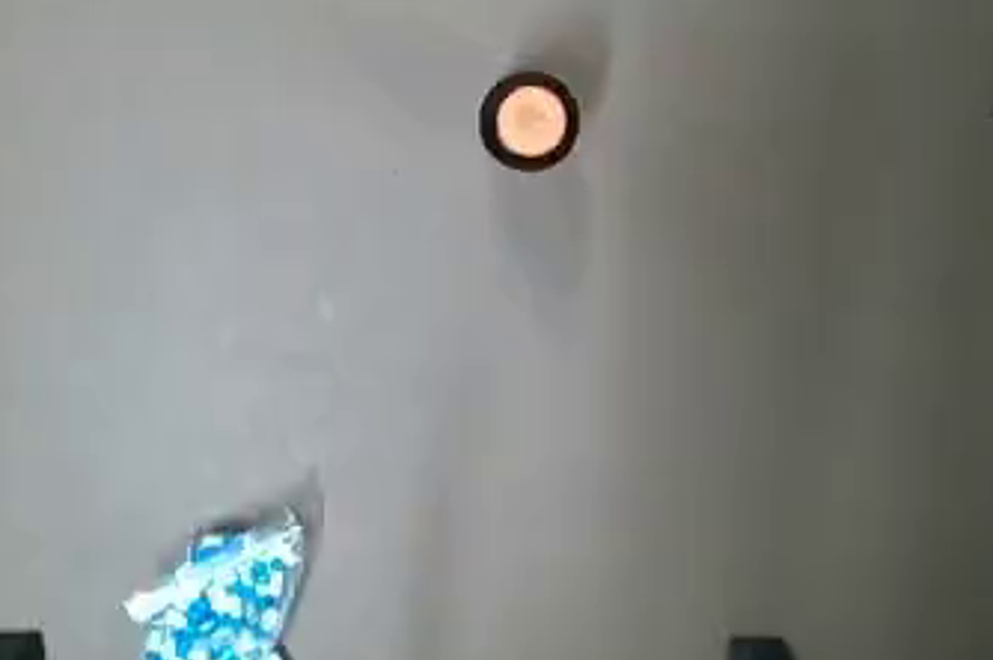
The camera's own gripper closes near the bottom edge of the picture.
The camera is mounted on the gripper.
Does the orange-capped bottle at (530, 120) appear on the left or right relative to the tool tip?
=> right
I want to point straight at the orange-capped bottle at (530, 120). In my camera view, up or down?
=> up
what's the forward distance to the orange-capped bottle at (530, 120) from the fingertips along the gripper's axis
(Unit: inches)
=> 13.8
